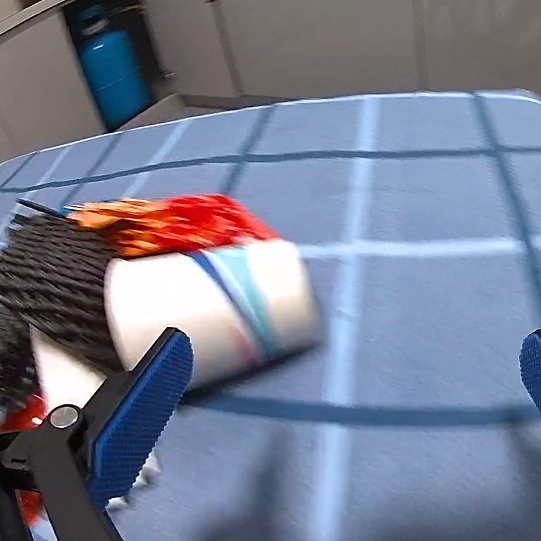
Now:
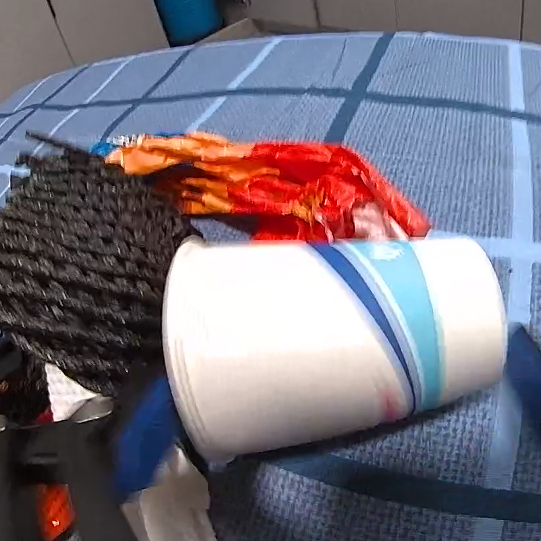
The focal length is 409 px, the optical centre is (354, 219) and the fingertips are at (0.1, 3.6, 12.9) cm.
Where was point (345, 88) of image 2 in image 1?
[233, 154]
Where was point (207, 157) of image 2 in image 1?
[135, 213]
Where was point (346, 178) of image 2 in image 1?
[224, 215]
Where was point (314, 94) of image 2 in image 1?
[211, 162]
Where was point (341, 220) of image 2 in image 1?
[223, 243]
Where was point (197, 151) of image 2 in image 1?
[129, 209]
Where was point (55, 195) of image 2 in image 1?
[40, 238]
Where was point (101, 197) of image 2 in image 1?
[70, 241]
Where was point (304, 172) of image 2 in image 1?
[197, 214]
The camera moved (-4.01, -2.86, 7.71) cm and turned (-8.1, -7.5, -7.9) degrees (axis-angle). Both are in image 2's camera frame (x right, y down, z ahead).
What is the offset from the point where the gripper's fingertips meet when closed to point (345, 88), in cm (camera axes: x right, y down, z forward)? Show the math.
Same point in image 1: (233, 154)
Lens distortion: too large to triangulate
Depth ~ 26.8 cm
Right of the camera ~ -0.6 cm
Down from the camera ~ -8.9 cm
From the fingertips = (right, down, depth) - fingertips = (-0.6, -8.9, 26.8) - (0.1, 3.6, 12.9) = (-0.7, -12.5, 13.9) cm
Between the fingers? no
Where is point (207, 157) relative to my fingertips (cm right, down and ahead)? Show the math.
Same point in image 1: (135, 213)
Lens distortion: large, but it mostly cancels out here
Corrected for the turn = (135, 213) rotated by (8.1, 7.5, 7.9) degrees = (203, 131)
Parallax in y = 131 - 157 = -26 px
Pixels from centre = 131 - 219 = -88 px
Depth = (focal length * move down - pixels from centre * move ahead) / parallax = (409 * (-2.86) - (-88) * 7.71) / (-26) = (-1169.74 - (-678.48)) / (-26) = -491.26 / (-26) = 18.9 cm
Right of the camera ~ -7.2 cm
Down from the camera ~ -3.0 cm
From the fingertips = (right, down, depth) - fingertips = (-7.2, -3.0, 18.9) - (0.1, 3.6, 12.9) = (-7.3, -6.6, 6.0) cm
Between the fingers? no
